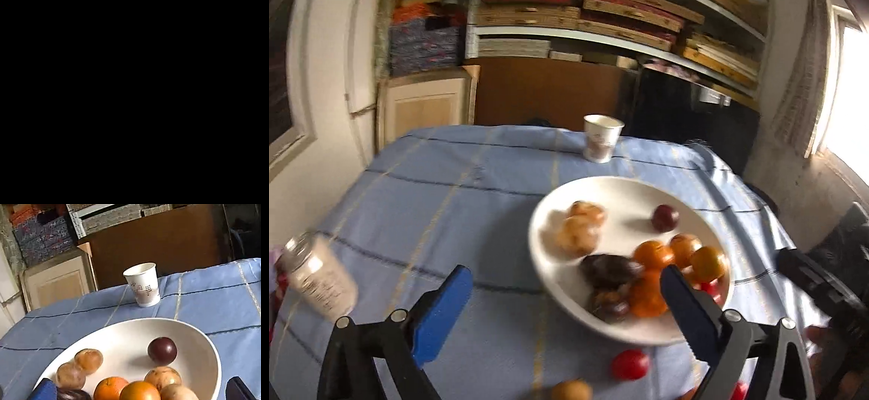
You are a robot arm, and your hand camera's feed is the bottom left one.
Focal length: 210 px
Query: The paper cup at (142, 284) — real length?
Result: 10.5 cm
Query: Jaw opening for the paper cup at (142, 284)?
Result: 6.3 cm
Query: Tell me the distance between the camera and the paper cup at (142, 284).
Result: 45.3 cm
